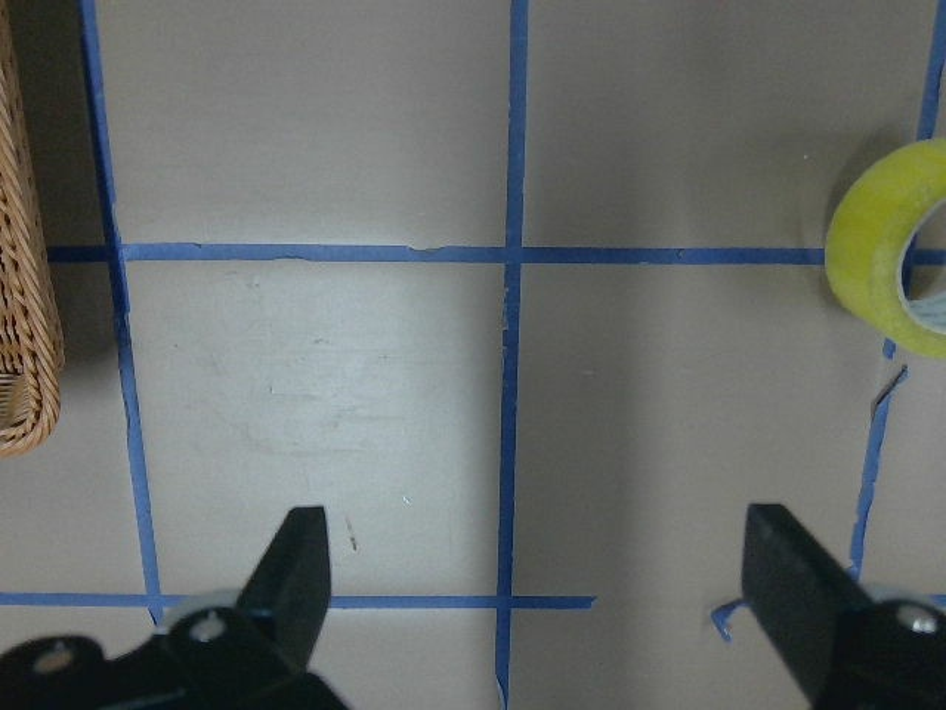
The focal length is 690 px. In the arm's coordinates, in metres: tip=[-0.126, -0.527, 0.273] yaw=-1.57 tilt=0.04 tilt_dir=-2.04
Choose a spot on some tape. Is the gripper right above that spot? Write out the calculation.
Tape: at (878, 218)
Where the gripper would land: (499, 316)
Offset right in the image ≈ 0.204 m
Offset up in the image ≈ 0.058 m
Image right, in the arm's axes = (cos(yaw), sin(yaw)) = (cos(-1.57), sin(-1.57)) = (0.001, -1.000)
Image up, in the arm's axes = (-sin(yaw), cos(yaw)) = (1.000, 0.001)
Move = offset right × image right + offset up × image up = 0.204 × (0.001, -1.000) + 0.058 × (1.000, 0.001) = (0.058, -0.204) m
Goal = tip + move = (-0.126, -0.527) + (0.058, -0.204) = (-0.068, -0.731) m
Length of the move = √(0.058² + (-0.204)²) = 0.212 m
Lined up (within 0.02 m)? 0.212 ≥ 0.02, so no
